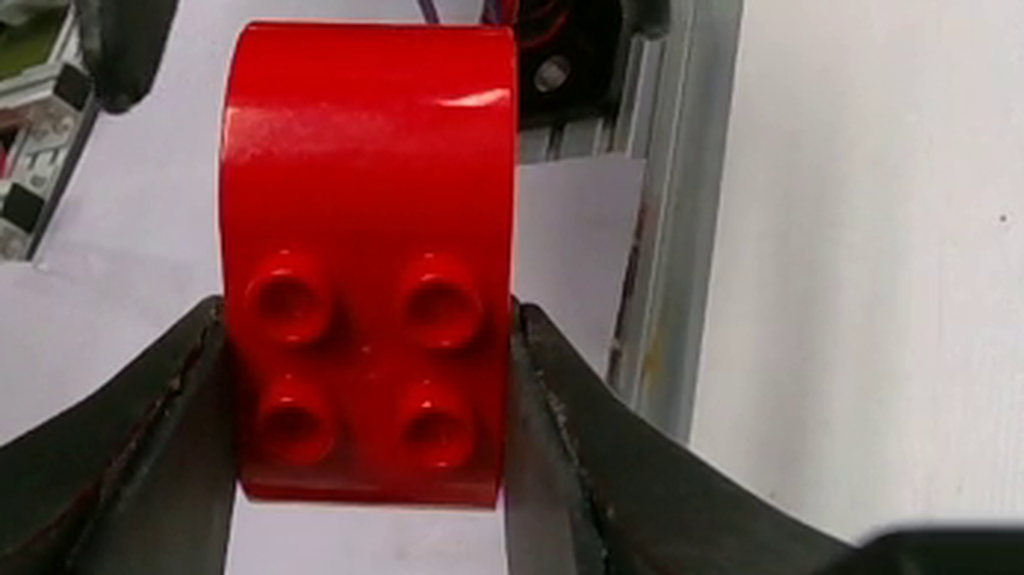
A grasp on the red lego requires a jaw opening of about 1.2 in.
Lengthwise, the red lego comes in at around 2.2 in.
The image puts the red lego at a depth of 5.0 in.
